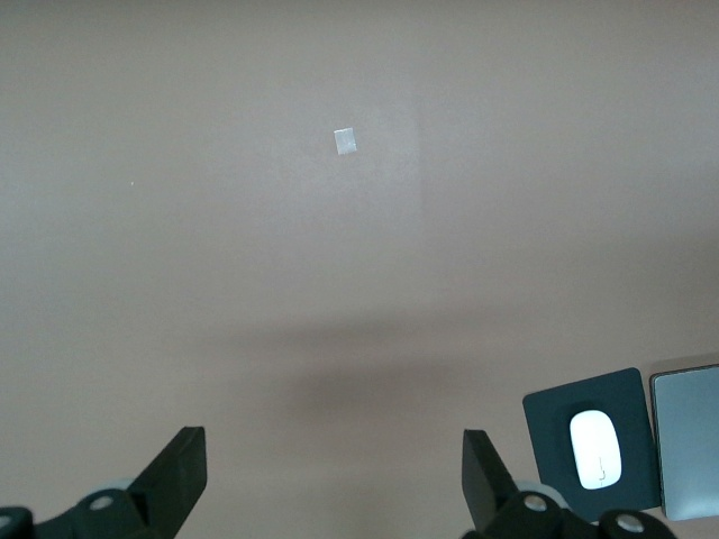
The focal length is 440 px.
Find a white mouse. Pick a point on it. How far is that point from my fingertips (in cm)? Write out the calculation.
Where the fingertips would meet: pixel (335, 438), depth ≈ 16.4 cm
White mouse: pixel (595, 450), depth ≈ 57.3 cm
Ahead = object depth - fingertip depth = 57.3 - 16.4 = 40.9 cm
Right of the fingertips ≈ 32.0 cm
Down from the fingertips ≈ 17.2 cm
Straight-line distance = √(ahead² + right² + down²) = √(40.9² + 32.0² + 17.2²) = 54.7 cm
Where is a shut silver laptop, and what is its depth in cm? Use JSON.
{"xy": [688, 431], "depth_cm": 58.4}
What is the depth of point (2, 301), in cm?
57.5
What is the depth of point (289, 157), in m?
0.552
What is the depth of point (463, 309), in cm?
57.3
